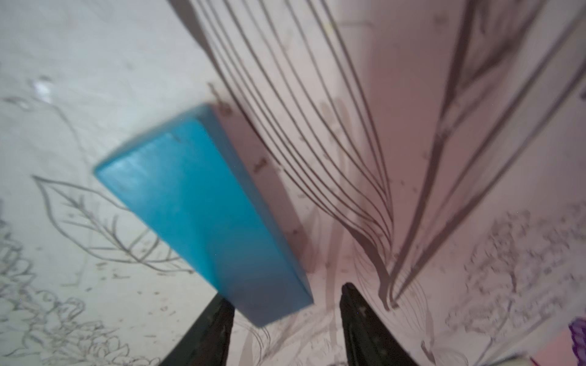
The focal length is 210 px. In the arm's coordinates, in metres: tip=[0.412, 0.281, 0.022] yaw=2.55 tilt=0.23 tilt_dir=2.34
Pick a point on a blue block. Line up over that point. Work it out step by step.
Blue block: pixel (178, 176)
Going straight down, the gripper lands at: (289, 297)
Gap right in the image ≈ -0.031 m
Gap up in the image ≈ 0.066 m
Image right, in the arm's axes = (cos(yaw), sin(yaw)) = (cos(2.55), sin(2.55)) = (-0.830, 0.558)
Image up, in the arm's axes = (-sin(yaw), cos(yaw)) = (-0.558, -0.830)
Move = gap right × image right + gap up × image up = -0.031 × (-0.830, 0.558) + 0.066 × (-0.558, -0.830) = (-0.011, -0.072) m
New position = tip + move = (0.412, 0.281) + (-0.011, -0.072) = (0.401, 0.209) m
Distance to move = √((-0.011)² + (-0.072)²) = 0.073 m
Lined up before moving (within 0.02 m)? 0.073 ≥ 0.02, so no
